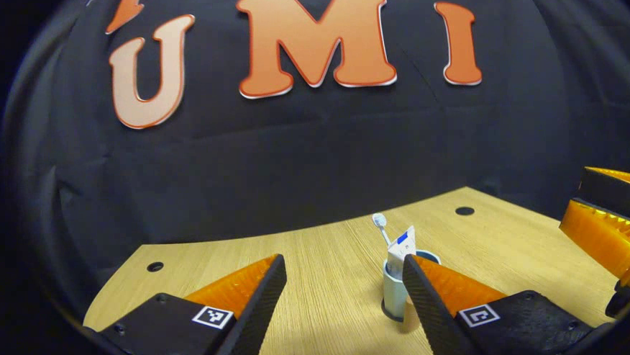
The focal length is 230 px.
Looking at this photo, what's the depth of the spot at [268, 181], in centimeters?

53.0 centimeters

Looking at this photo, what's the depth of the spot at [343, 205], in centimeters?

57.4 centimeters

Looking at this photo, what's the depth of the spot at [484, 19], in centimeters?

38.6 centimeters

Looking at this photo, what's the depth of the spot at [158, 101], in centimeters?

42.4 centimeters

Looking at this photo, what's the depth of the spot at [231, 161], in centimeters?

50.4 centimeters

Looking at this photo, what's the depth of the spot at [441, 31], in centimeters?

41.3 centimeters

